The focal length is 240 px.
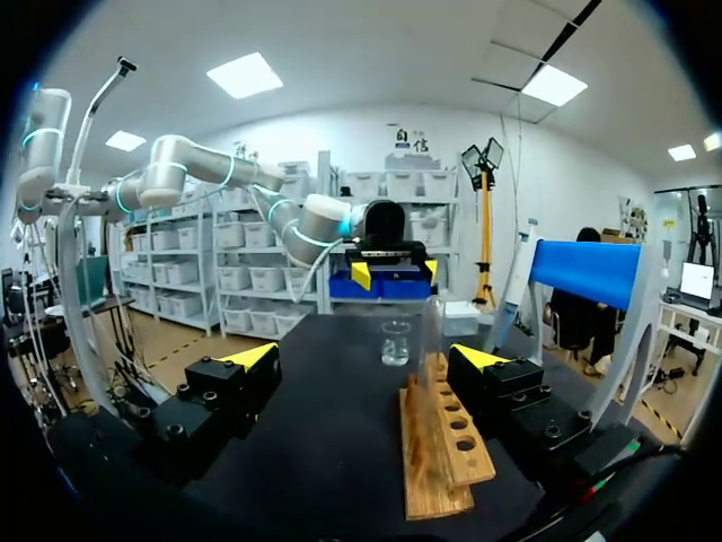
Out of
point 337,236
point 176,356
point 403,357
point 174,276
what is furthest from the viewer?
point 174,276

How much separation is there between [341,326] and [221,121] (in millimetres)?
3241

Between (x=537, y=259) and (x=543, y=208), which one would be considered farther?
(x=543, y=208)

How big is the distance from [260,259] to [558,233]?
3.636 m

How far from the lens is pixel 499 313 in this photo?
1.275 ft

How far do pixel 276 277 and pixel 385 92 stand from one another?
223.8cm

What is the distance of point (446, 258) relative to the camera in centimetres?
238.8

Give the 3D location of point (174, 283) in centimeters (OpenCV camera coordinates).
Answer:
(-232.8, 24.7, 220.0)

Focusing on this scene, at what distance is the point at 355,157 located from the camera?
7.852 feet

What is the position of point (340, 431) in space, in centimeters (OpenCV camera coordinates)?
(-3.6, 23.5, 27.2)

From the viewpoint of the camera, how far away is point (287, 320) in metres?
2.021

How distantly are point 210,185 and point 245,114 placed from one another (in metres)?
1.085

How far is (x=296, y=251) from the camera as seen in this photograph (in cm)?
53.9

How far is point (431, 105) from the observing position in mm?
2254

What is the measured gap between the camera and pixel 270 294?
2.043 metres

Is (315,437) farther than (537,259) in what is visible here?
No

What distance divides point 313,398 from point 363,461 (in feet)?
0.530

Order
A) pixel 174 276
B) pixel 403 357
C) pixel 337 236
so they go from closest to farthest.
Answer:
pixel 403 357 < pixel 337 236 < pixel 174 276

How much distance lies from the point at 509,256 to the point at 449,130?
1.568m

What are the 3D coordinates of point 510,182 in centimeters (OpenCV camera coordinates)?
(164.7, -92.5, 223.9)

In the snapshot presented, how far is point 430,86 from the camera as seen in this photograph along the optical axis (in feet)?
6.254

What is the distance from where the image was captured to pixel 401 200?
1.896 meters

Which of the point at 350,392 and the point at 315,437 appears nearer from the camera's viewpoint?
the point at 315,437
